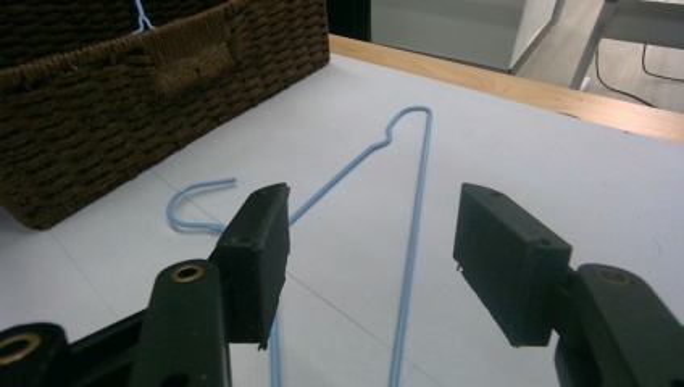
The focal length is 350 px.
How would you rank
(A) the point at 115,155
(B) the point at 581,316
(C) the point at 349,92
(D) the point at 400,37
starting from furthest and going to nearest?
(D) the point at 400,37 → (C) the point at 349,92 → (A) the point at 115,155 → (B) the point at 581,316

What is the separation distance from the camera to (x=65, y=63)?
9.78 inches

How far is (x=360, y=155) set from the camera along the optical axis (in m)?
0.323

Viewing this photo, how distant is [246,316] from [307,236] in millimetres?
187

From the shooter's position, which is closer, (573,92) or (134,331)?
(134,331)

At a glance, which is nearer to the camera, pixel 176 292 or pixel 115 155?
pixel 176 292

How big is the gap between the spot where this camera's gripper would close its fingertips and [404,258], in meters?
0.140

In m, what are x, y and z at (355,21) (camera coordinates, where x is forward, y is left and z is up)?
(1.811, -0.075, 0.887)

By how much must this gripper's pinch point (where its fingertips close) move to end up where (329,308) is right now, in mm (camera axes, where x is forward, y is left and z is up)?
(108, 16, -66)

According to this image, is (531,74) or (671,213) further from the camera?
(531,74)

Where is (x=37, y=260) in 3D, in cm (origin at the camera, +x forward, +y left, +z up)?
(26.4, 23.0, -5.1)

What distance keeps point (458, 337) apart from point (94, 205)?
30.9cm

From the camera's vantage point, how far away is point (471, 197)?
9.3cm

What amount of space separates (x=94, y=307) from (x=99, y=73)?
0.568ft

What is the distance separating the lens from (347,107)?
0.389 metres

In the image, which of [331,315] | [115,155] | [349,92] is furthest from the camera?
[349,92]

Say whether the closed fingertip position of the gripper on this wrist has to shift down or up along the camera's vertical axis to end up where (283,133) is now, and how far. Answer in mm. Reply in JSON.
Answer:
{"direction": "up", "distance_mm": 68}

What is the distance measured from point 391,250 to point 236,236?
184 mm

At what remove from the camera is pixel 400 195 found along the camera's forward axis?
0.286 metres

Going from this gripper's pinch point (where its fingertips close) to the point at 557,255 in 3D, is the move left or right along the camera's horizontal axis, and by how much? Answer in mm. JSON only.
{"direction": "right", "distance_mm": 34}

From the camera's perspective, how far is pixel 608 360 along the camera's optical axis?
52 millimetres

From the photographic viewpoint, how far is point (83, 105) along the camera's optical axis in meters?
0.271

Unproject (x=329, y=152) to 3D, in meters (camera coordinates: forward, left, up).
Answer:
(0.333, 0.011, 0.038)

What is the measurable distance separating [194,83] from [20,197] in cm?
16.5

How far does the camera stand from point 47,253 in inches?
10.53

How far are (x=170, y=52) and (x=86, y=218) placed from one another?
0.158 meters

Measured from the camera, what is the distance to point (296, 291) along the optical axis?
0.756ft
